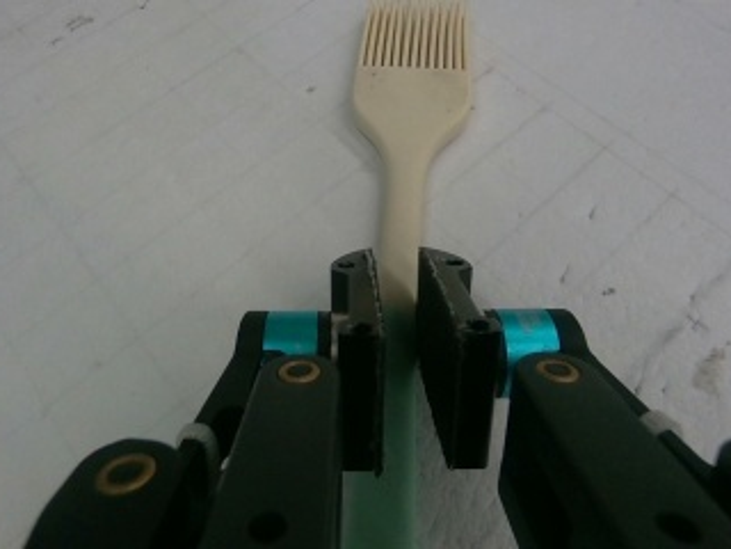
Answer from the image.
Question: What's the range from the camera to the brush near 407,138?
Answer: 127 mm

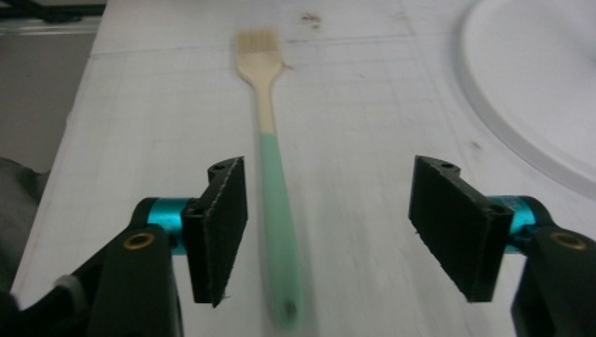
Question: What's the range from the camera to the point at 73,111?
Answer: 198 mm

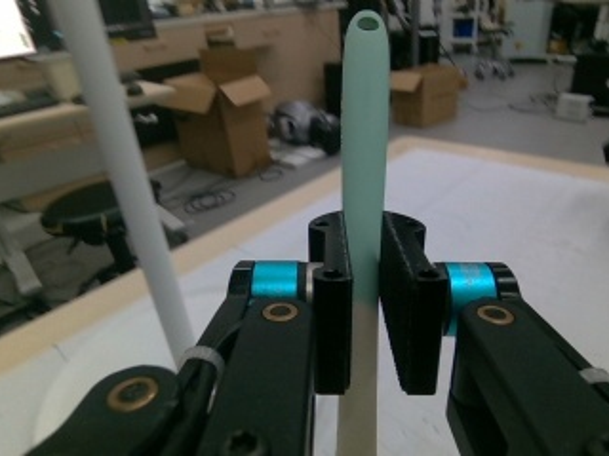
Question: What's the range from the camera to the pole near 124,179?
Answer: 232 mm

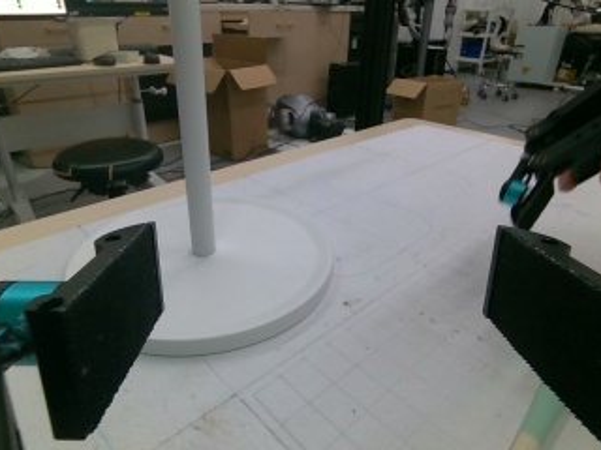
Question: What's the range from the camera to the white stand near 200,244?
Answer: 318 mm

